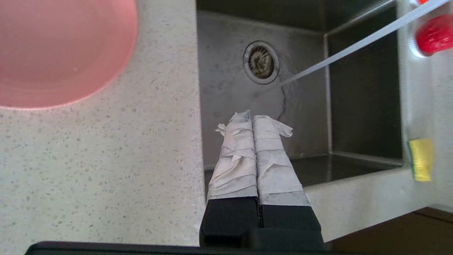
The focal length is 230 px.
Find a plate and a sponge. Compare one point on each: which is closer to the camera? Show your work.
Plate: pixel (60, 49), depth ≈ 23.8 cm
Sponge: pixel (420, 159), depth ≈ 51.3 cm
Depths: 23.8 < 51.3
Closer to the camera: plate
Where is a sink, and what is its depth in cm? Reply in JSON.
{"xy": [226, 81], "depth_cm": 57.6}
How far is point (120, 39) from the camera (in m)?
0.251
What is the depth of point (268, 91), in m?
0.633
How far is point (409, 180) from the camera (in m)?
0.523
